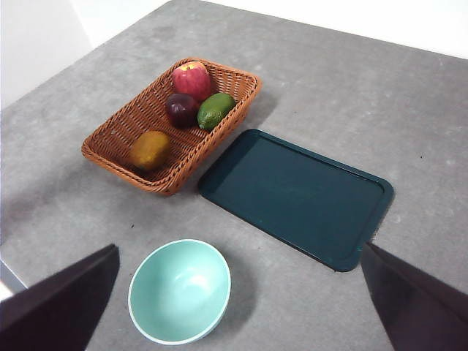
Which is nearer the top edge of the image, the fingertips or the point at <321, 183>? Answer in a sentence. The point at <321, 183> is closer to the top edge than the fingertips.
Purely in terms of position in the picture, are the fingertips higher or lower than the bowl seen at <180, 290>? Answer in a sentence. The fingertips are higher in the picture.
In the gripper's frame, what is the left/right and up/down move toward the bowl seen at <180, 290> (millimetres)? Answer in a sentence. Shift 77 millimetres to the left and 223 millimetres down.
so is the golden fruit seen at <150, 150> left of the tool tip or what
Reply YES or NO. YES
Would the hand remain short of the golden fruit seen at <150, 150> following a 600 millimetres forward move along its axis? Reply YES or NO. NO
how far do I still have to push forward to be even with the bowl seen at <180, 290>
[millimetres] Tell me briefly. About 240 millimetres, forward only.
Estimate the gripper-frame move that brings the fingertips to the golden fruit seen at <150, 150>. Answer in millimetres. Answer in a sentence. The TCP reaches the golden fruit seen at <150, 150> after a tool-frame translation of 144 millimetres to the left, 83 millimetres down and 403 millimetres forward.
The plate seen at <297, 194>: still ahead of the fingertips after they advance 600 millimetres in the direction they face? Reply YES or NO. NO
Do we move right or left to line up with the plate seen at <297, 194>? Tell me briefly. Hmm, right.
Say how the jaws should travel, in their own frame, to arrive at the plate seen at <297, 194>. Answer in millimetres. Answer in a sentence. The hand-frame displacement from the fingertips to the plate seen at <297, 194> is 86 millimetres to the right, 137 millimetres down and 348 millimetres forward.
